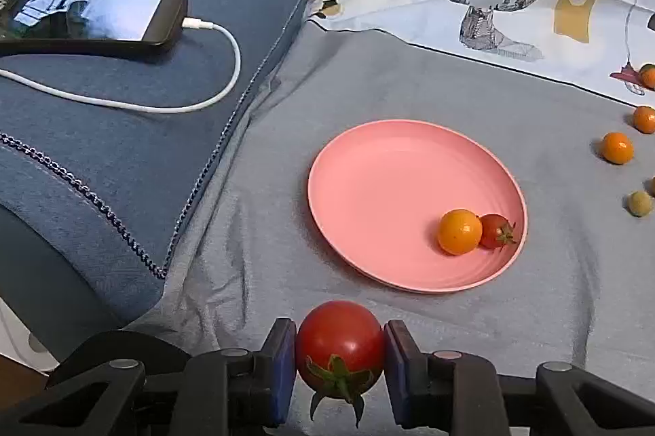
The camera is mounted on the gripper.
Q1. Between the small red tomato near [339, 342] and the orange tomato near [459, 228], what's closest to the camera?
A) the orange tomato
B) the small red tomato
A1. B)

Q2. Determine the distance from the small red tomato near [339, 342] to the orange tomato near [459, 228].
A) 46.6 cm
B) 114.2 cm
C) 29.7 cm
D) 72.9 cm
A2. C)

Q3. Please work out how wide the pink plate near [383, 182] is.
A) 19.8 cm
B) 35.3 cm
A3. A)

Q4. will need to grip the orange tomato near [459, 228], how wide is it
A) 2.3 cm
B) 0.9 cm
C) 1.4 cm
D) 3.8 cm
A4. D)

Q5. Guess how far the pink plate near [383, 182] is from the lens.
A) 119.5 cm
B) 47.0 cm
C) 190.4 cm
D) 75.0 cm
A5. B)

